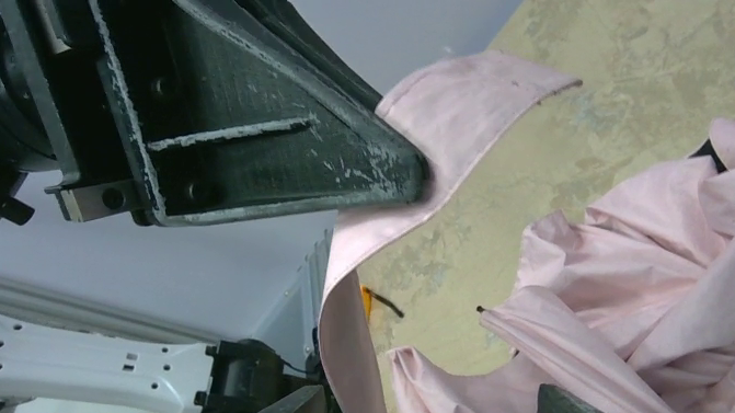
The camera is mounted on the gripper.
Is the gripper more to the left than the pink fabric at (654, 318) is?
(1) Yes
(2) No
1

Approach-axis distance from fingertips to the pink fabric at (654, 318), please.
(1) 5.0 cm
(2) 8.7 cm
2

